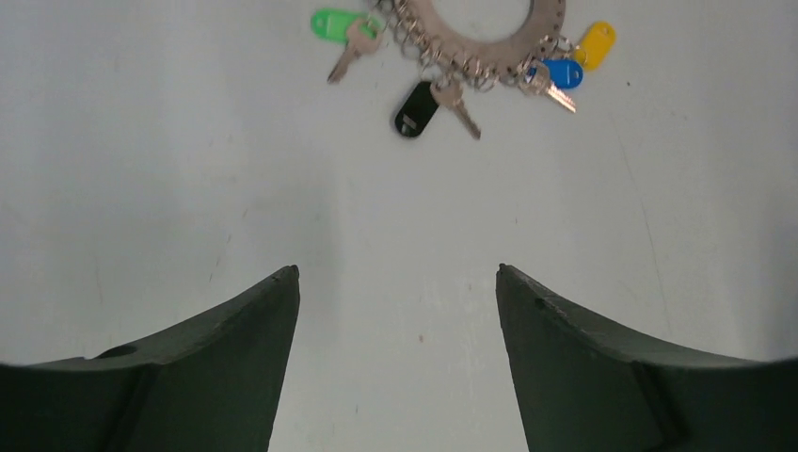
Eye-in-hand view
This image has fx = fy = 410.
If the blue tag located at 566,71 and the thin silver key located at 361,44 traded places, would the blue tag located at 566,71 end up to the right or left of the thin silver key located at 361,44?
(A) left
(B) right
A
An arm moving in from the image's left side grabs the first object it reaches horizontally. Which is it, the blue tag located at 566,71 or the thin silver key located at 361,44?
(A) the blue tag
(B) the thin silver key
B
